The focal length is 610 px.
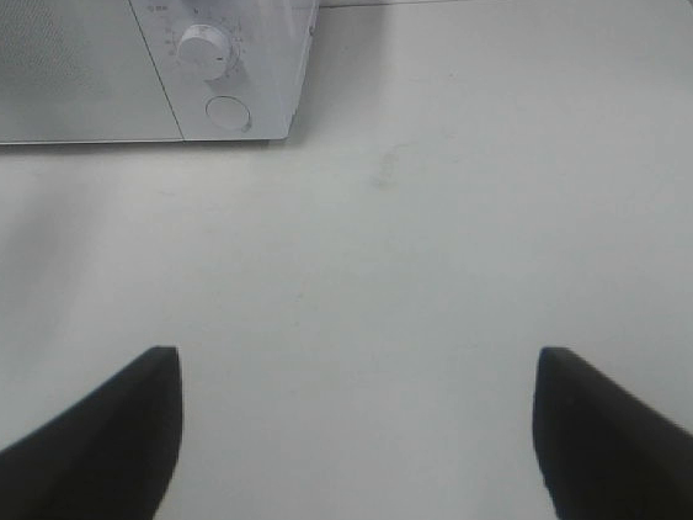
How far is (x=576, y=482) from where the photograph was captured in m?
0.104

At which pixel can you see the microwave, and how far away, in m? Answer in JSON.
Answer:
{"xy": [113, 69], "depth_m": 0.486}

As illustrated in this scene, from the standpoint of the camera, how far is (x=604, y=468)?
3.72 inches

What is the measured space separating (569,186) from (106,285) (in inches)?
14.48

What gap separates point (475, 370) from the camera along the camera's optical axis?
397 mm

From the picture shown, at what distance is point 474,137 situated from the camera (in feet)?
1.753

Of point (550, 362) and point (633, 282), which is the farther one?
point (633, 282)

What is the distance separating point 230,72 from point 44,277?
0.212 m

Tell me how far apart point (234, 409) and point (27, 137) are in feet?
1.084

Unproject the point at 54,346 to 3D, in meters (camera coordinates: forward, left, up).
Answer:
(0.439, 0.203, -0.060)

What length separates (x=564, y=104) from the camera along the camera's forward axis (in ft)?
1.813

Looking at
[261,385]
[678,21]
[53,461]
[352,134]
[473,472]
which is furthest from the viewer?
[678,21]

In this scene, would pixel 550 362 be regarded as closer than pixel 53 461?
No

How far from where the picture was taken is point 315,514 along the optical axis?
35.3 cm

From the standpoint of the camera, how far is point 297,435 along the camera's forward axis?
1.253ft

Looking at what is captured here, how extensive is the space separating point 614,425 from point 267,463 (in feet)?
1.018

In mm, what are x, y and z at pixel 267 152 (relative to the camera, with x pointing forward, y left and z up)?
(546, 70, 96)

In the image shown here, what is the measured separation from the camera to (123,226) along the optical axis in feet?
1.657
